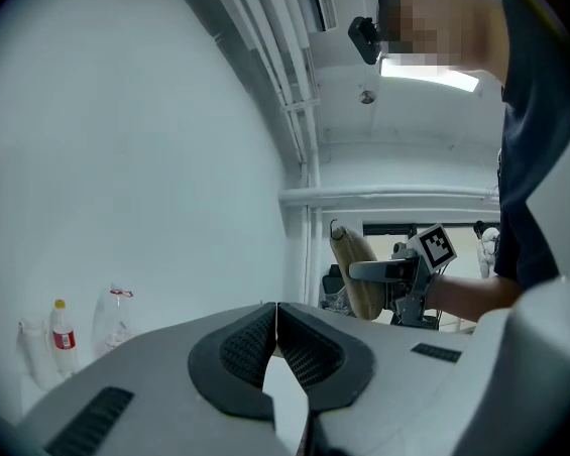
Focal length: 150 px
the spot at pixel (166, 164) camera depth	1.7 feet
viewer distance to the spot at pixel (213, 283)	2.7 feet
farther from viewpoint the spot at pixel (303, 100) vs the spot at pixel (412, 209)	the spot at pixel (412, 209)
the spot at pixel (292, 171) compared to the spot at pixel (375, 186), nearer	the spot at pixel (375, 186)
